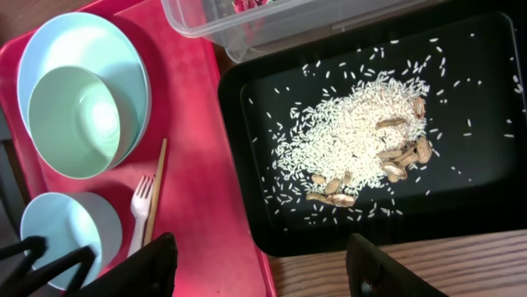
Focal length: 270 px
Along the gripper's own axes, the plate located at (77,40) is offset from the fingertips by 21.8 cm left, 5.6 cm up and 26.2 cm forward.
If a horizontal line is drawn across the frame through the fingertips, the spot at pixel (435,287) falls below it.
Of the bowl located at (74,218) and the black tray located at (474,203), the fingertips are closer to the black tray.
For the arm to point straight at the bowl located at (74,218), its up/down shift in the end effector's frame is 15.9 cm down.
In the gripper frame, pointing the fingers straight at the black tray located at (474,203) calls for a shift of 19.8 cm right and 7.8 cm down.
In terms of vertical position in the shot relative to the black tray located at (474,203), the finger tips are further down.
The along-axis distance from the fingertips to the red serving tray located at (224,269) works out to 15.3 cm.
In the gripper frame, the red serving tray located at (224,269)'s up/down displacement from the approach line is 18.8 cm down.
